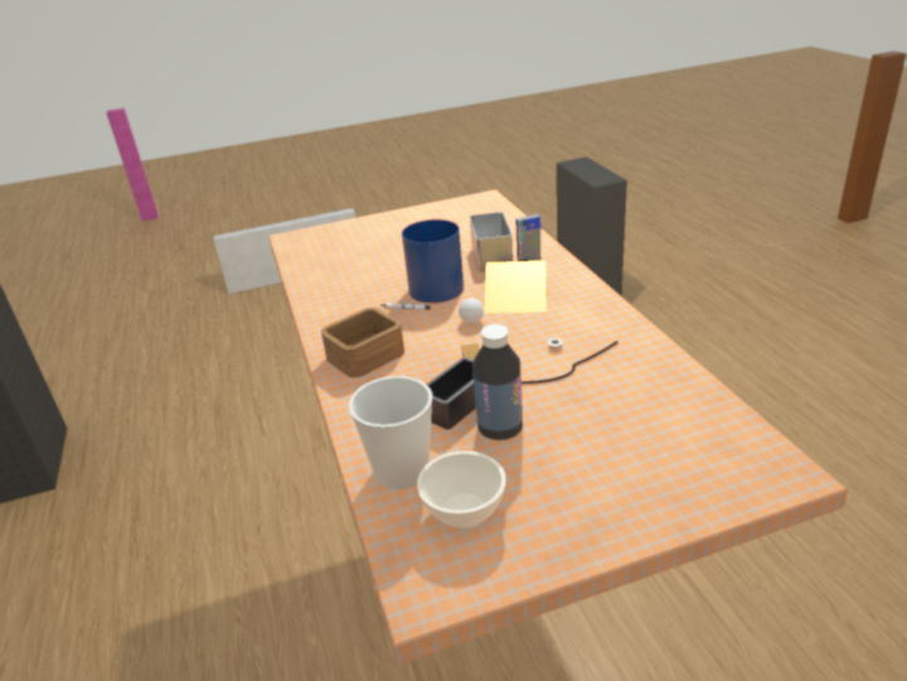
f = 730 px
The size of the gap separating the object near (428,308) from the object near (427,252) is 1.6 centimetres.
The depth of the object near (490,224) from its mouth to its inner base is 6.2 centimetres.
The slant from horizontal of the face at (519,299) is 23°.
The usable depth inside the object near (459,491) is 4.2 centimetres.
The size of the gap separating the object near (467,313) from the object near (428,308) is 6.4 centimetres.
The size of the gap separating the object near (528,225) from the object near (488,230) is 0.9 centimetres.
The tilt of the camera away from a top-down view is 58°.
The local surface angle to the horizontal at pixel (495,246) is 90°.
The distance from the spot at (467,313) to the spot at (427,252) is 12.3 centimetres.
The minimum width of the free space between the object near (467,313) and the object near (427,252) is 6.3 centimetres.
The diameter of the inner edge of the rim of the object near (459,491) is 8.6 centimetres.
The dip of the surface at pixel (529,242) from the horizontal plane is 90°.
